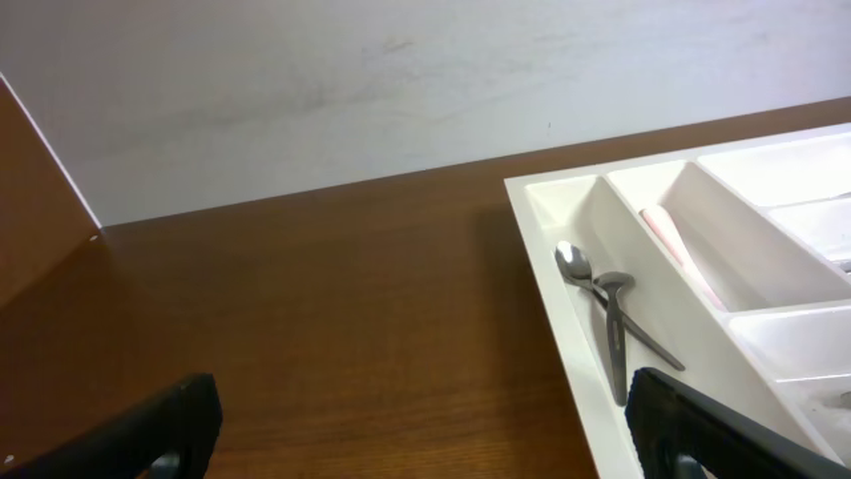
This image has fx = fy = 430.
- Which way should the end effector shift to line up with the spoon near (613, 280), left or right?
- right
